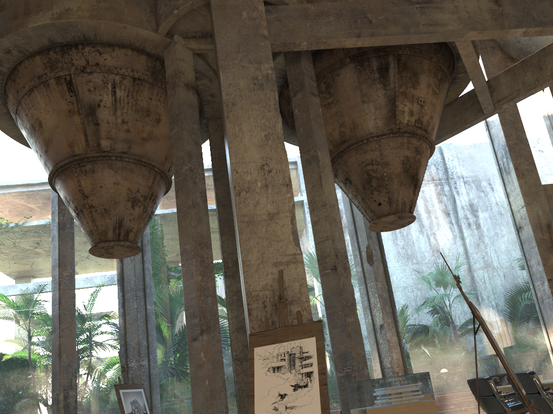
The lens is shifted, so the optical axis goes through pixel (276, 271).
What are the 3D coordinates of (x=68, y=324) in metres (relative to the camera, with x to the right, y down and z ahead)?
(-3.87, 0.99, 8.82)

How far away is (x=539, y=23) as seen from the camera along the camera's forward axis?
7.02 m

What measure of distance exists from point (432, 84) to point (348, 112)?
1502 mm

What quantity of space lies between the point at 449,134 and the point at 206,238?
599 cm

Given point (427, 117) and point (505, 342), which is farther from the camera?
point (505, 342)

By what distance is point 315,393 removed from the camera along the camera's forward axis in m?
3.80

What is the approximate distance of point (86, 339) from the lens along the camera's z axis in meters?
36.3

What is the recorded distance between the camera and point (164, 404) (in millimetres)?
36234

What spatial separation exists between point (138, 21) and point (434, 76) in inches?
187

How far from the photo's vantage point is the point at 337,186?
49.9 m

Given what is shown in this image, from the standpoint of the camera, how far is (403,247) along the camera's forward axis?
1938 inches

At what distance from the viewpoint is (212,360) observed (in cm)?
593

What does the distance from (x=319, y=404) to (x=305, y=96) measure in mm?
4926

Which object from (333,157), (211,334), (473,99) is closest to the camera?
(211,334)

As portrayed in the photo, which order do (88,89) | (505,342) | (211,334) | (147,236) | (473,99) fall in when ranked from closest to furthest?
(211,334) < (88,89) < (473,99) < (147,236) < (505,342)

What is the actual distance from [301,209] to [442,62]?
131 ft

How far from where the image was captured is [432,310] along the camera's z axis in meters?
47.2

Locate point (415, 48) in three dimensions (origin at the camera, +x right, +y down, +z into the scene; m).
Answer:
(2.22, -3.58, 7.60)

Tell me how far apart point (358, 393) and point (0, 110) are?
39.2m

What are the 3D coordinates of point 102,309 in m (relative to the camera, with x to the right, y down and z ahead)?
(-8.30, 1.84, 22.63)

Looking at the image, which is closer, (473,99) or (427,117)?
(427,117)

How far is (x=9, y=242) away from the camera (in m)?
41.8
